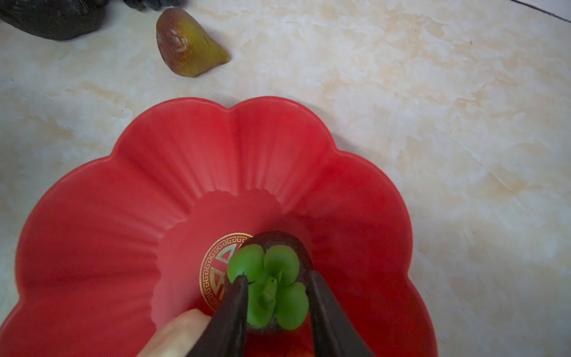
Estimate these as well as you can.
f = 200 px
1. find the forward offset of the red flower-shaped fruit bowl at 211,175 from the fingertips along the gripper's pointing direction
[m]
Approx. 0.094m.
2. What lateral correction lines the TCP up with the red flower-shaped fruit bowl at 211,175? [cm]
6.0cm left.
